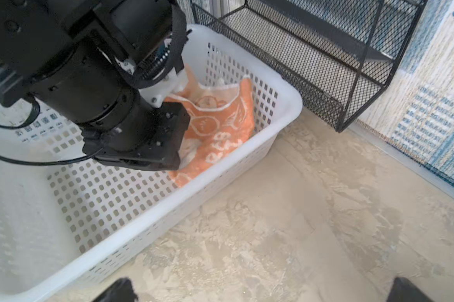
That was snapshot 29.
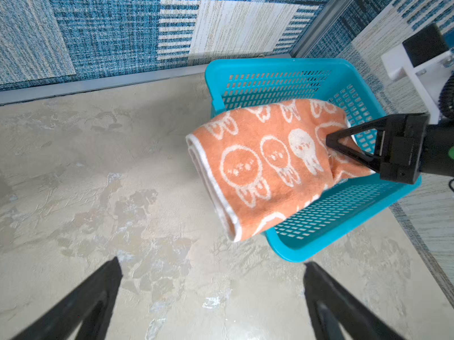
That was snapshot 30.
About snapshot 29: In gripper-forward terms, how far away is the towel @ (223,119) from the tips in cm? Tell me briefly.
Roughly 32.4 centimeters.
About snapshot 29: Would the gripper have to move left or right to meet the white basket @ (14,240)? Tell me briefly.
left
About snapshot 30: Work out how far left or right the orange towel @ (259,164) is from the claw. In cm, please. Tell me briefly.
My estimate is 5.7 centimeters right.
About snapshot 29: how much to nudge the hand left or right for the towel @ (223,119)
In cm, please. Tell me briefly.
Close to 5.5 centimeters left.
